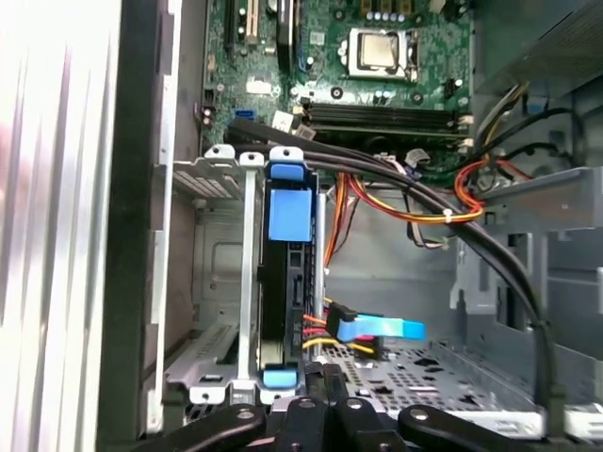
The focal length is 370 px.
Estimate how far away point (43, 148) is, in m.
0.344
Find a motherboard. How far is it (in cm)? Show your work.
Pixel: (367, 74)
Endpoints: (204, 75), (470, 75)
Span in pixels = 470 - 204 = 266 px
Physical span ≈ 24.6 cm
Depth = focal length · physical span / span in pixels = 370 · 24.6 / 266 = 34.2 cm
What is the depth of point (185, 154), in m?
0.283
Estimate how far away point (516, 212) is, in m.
0.270
